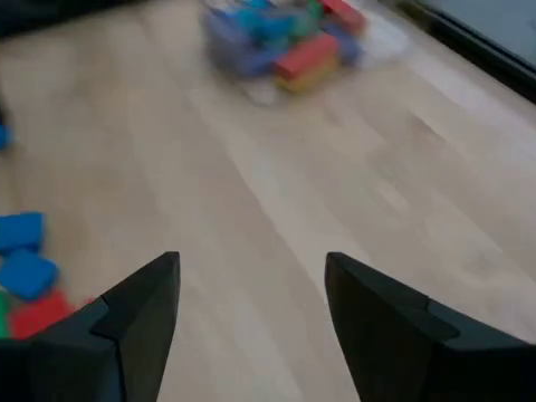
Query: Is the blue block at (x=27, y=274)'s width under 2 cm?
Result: No
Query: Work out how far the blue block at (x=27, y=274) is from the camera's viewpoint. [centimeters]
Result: 25.6 cm
